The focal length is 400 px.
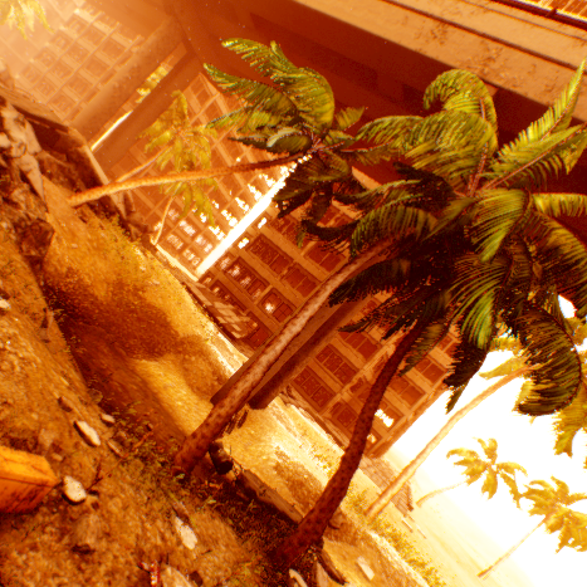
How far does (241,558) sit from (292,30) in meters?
26.3

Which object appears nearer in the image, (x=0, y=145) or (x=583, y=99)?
(x=0, y=145)

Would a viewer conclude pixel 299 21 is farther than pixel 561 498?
No

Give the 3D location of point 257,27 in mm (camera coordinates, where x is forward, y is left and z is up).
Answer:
(27586, 2525, 16952)

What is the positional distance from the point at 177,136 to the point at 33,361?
110 ft

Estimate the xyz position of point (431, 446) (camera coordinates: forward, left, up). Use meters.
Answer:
(19.53, -6.64, -7.56)

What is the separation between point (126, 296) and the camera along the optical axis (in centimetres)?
1783

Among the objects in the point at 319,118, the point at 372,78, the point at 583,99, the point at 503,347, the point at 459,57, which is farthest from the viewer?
the point at 372,78

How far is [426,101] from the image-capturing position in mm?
9970

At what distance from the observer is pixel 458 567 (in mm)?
30616

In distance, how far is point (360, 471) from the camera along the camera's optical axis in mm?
27386

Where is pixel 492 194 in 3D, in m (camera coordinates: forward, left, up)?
(9.25, -4.20, 2.05)

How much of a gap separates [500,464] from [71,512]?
151 feet

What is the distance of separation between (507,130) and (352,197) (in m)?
9.32

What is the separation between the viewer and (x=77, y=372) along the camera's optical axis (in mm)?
7518

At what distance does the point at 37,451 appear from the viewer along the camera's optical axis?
381 cm

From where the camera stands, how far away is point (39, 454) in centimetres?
381

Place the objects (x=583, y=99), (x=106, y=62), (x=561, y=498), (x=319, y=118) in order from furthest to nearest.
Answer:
1. (x=106, y=62)
2. (x=561, y=498)
3. (x=583, y=99)
4. (x=319, y=118)

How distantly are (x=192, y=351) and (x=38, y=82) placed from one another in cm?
5294

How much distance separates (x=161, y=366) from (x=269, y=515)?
31.3ft

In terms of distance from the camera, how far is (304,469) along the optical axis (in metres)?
18.0

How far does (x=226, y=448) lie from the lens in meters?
16.0

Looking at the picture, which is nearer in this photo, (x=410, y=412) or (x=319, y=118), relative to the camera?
(x=319, y=118)
